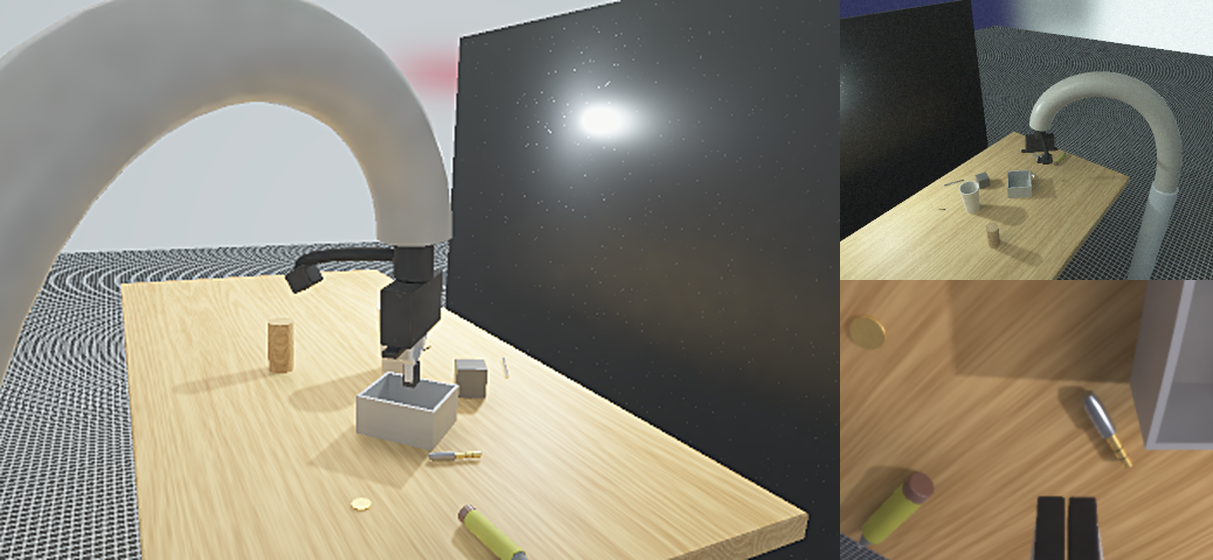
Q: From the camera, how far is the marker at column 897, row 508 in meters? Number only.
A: 0.270
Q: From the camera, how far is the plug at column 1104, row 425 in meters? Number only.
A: 0.228
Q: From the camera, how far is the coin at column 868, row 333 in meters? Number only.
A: 0.206
